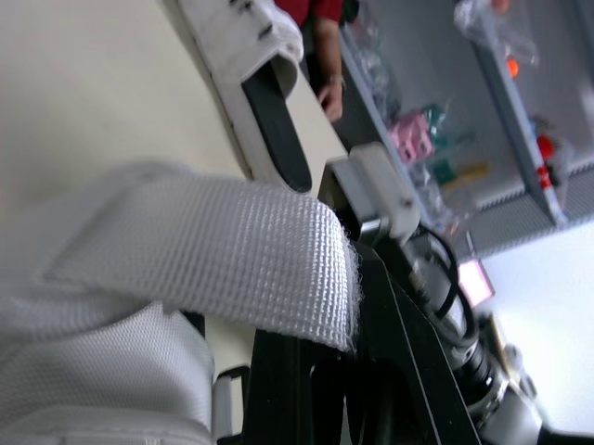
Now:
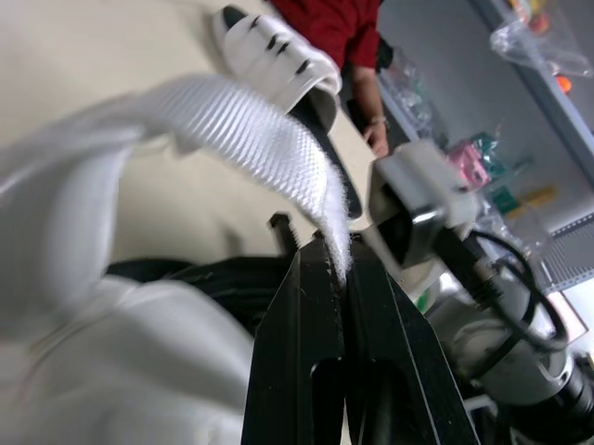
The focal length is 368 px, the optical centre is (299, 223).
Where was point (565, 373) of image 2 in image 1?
[470, 350]
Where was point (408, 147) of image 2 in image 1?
[363, 153]
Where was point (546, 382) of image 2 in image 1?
[453, 360]
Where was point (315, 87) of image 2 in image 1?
[278, 55]
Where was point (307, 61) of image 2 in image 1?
[272, 26]
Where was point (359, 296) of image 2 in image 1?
on the gripper
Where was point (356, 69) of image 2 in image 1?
[319, 22]
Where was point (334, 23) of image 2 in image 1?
out of view
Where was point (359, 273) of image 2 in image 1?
on the gripper
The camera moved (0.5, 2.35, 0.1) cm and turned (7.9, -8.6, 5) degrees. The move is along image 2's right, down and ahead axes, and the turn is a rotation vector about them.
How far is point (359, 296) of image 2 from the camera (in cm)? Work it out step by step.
In image 1: it moves with the camera, so can't triangulate
Depth ~ 6.8 cm
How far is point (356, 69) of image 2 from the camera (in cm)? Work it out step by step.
In image 1: (319, 22)
Lens distortion: small
Without the rotation = (319, 22) rotated by (-7.9, 8.6, -5) degrees = (357, 78)
Parallax in y = 78 - 69 = 9 px, too small to triangulate
Depth ~ 107.3 cm
